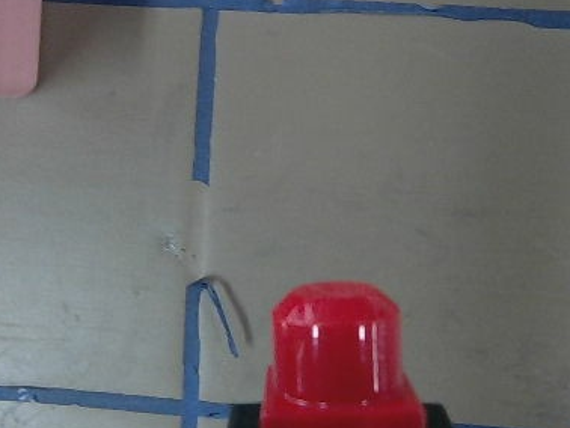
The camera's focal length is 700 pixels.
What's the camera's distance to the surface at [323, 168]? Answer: Approximately 406 mm.
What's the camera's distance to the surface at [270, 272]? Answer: Approximately 414 mm.
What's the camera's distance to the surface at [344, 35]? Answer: Approximately 398 mm.
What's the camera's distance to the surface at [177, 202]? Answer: Approximately 415 mm.
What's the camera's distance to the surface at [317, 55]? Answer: Approximately 400 mm.
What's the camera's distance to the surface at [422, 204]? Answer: Approximately 403 mm.
